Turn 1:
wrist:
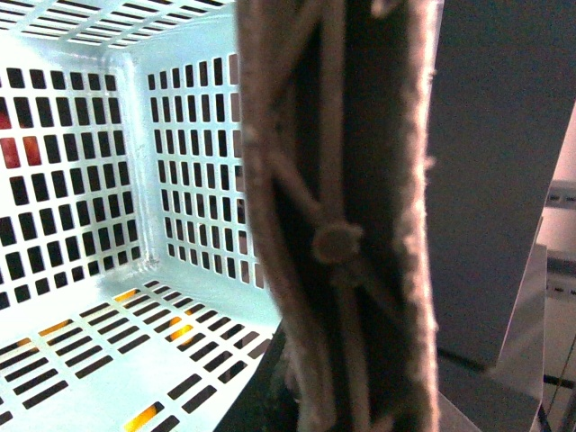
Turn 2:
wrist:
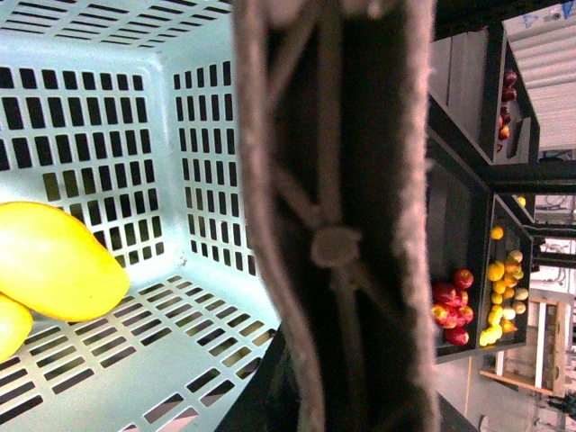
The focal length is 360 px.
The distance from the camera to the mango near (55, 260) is 222 mm.
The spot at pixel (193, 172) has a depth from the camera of 328 mm.
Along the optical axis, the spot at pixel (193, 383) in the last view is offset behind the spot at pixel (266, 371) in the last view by 140 mm.
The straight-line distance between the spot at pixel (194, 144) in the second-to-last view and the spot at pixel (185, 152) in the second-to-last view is 13 mm.
